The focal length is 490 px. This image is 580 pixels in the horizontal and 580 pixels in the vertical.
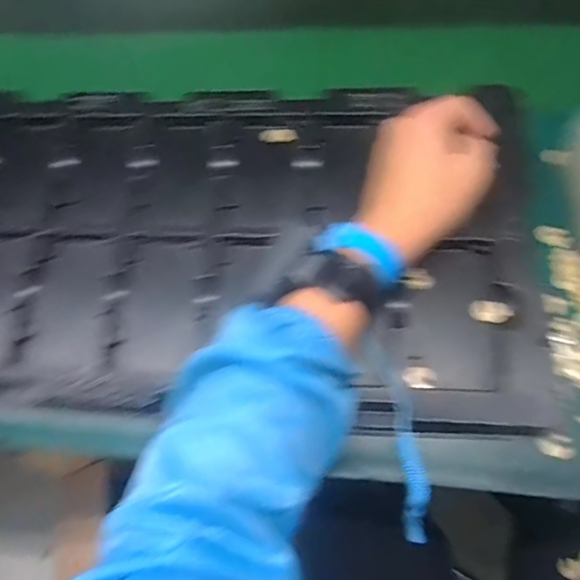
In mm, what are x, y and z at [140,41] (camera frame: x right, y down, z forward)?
(-170, -280, 565)

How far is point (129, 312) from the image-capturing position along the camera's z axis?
1.387 feet

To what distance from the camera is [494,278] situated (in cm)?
41.9

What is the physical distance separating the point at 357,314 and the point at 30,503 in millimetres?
1155

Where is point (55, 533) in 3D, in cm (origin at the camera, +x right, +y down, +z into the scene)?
(-58.0, 60.0, 116.8)

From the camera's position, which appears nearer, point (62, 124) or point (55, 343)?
point (55, 343)

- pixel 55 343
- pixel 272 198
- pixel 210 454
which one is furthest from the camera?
pixel 272 198

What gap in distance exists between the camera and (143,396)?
0.396 m

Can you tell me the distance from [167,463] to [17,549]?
111.6 cm

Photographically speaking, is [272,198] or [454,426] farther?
[272,198]

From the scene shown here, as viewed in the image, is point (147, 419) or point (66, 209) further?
point (66, 209)

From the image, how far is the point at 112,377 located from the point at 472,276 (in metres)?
0.313

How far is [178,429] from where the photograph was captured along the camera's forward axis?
304 millimetres

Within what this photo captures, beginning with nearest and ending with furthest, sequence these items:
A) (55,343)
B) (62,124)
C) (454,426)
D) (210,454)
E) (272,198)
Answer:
(210,454) → (454,426) → (55,343) → (272,198) → (62,124)

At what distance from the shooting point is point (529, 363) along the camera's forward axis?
0.390 metres

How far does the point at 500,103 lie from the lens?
48.4cm

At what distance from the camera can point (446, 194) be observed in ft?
1.245

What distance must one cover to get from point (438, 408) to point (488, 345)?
0.228 feet

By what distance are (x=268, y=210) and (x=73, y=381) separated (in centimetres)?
22.5

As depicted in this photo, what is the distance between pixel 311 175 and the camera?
1.544 feet

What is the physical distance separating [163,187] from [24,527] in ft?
3.469

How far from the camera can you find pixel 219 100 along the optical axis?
1.690ft

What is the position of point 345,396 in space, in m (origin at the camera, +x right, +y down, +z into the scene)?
(0.038, 0.074, 0.342)
